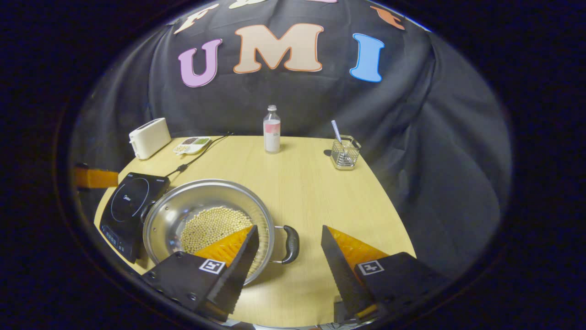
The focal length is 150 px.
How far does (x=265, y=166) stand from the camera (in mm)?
495

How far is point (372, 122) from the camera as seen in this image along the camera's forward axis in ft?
2.034

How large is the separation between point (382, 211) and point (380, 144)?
1.709 feet

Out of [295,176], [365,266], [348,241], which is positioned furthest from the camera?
[295,176]

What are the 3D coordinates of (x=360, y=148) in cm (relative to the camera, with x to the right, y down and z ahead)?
(21.7, -7.4, 44.5)

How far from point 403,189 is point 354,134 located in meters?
0.509

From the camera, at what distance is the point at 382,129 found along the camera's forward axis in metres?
0.638

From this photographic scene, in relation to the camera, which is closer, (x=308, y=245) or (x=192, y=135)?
(x=308, y=245)

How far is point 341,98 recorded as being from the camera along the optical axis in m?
0.563

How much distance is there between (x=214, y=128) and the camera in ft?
2.241

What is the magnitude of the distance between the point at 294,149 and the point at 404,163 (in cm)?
65.5

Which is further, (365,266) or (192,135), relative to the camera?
(192,135)

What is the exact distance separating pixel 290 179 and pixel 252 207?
0.606 feet

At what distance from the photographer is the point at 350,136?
513 millimetres

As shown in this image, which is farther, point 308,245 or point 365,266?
point 308,245

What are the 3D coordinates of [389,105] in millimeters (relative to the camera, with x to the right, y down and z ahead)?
(462, -346, 537)

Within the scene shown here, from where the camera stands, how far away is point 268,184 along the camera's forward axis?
421 mm

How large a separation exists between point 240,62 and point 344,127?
59.6 centimetres

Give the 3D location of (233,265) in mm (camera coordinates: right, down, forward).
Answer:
(-38, 70, 69)

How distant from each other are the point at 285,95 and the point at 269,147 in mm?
277

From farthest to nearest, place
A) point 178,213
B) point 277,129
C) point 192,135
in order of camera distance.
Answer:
point 192,135 → point 277,129 → point 178,213

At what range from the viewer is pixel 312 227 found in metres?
0.304

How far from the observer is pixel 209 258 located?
7.2 centimetres
